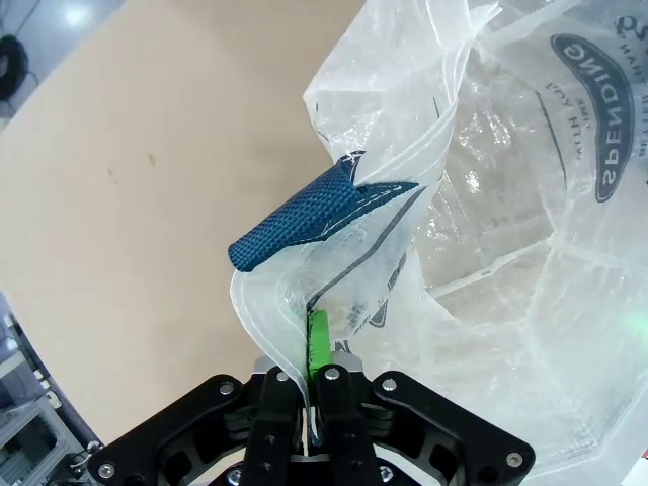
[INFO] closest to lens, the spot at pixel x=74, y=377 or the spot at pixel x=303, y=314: the spot at pixel x=303, y=314
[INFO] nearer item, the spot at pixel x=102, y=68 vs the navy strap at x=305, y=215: the navy strap at x=305, y=215
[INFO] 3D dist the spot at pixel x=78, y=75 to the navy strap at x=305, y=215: 40.5 centimeters
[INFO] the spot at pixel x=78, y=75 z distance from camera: 33.2 centimeters
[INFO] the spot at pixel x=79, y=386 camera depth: 44.6 centimeters
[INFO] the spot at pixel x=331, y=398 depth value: 9.9 centimeters
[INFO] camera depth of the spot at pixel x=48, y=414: 140.8 centimeters
